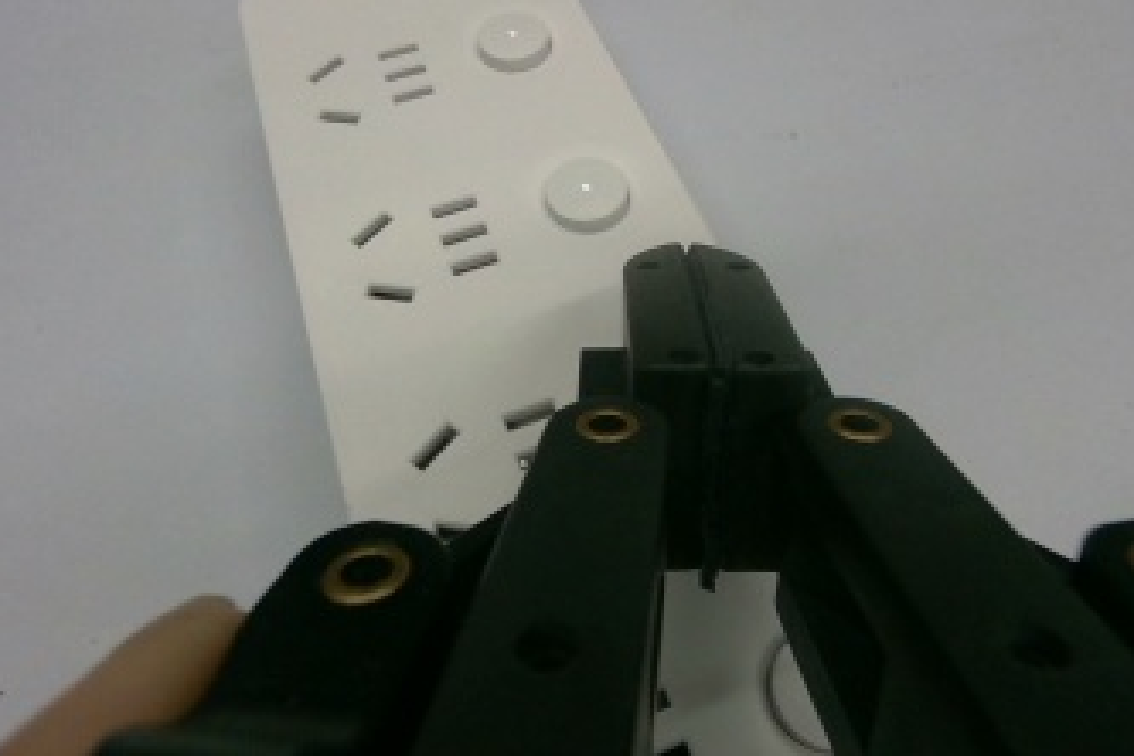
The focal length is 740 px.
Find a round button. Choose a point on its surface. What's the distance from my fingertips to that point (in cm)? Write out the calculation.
Where the fingertips would meet: at (699, 360), depth ≈ 11.2 cm
Round button: at (587, 189), depth ≈ 13.3 cm
Ahead = object depth - fingertip depth = 13.3 - 11.2 = 2.1 cm
Right of the fingertips ≈ -1.8 cm
Down from the fingertips ≈ -3.1 cm
Distance = √(ahead² + right² + down²) = √(2.1² + (-1.8)² + (-3.1)²) = 4.2 cm
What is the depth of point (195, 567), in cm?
13.1
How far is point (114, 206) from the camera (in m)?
0.172
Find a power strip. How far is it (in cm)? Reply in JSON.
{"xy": [481, 185], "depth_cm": 13.6}
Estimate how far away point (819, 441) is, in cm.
7.3
